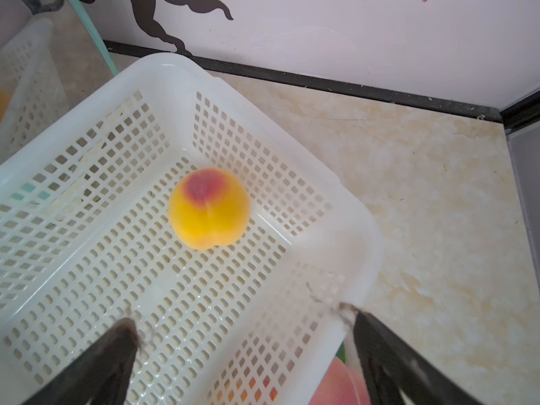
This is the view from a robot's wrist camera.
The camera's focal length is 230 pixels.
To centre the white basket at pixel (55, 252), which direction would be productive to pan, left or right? left
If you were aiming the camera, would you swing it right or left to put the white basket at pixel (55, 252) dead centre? left
